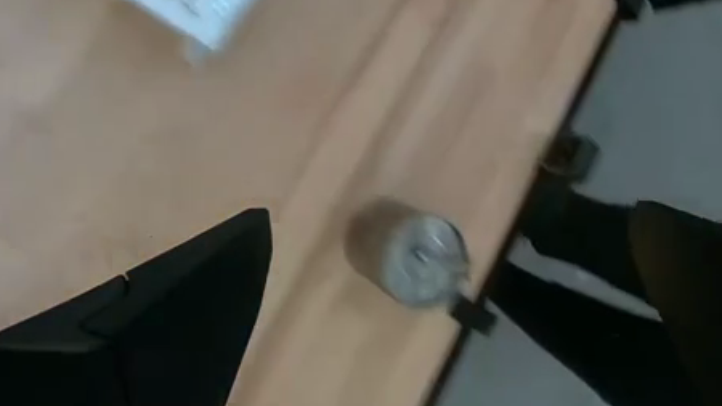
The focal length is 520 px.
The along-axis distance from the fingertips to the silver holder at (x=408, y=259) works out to 10 inches.
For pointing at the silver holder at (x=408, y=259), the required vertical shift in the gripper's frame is down.
